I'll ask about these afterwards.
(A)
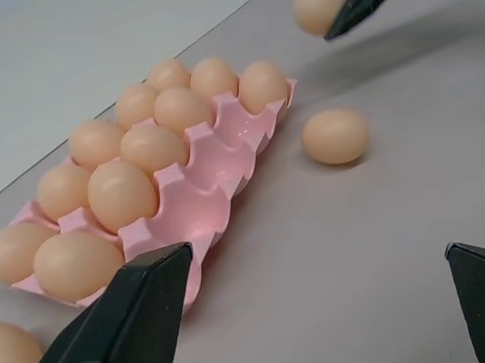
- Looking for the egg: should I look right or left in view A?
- right
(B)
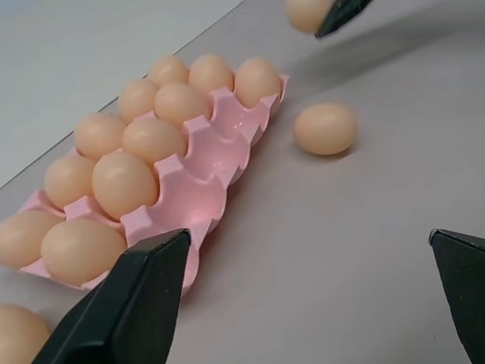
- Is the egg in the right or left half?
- right
